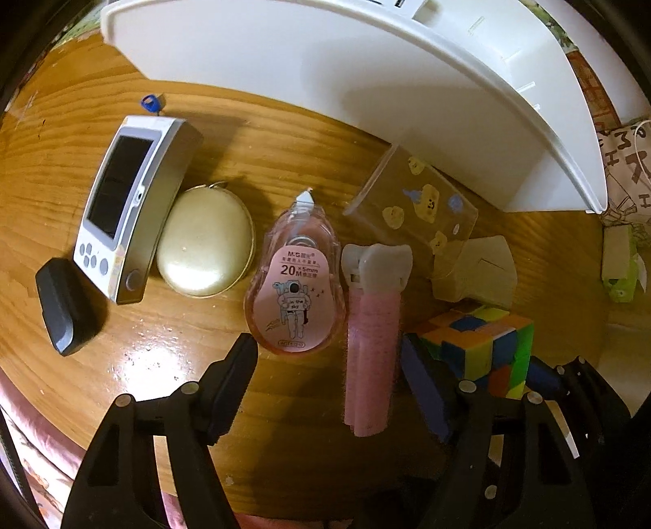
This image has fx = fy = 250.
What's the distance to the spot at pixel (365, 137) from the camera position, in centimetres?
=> 13.2 cm.
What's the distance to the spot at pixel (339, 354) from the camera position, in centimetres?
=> 13.4 cm.
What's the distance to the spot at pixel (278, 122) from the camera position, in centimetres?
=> 12.1 cm.
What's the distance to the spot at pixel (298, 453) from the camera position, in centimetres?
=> 13.2 cm.
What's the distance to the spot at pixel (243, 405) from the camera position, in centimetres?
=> 12.5 cm.
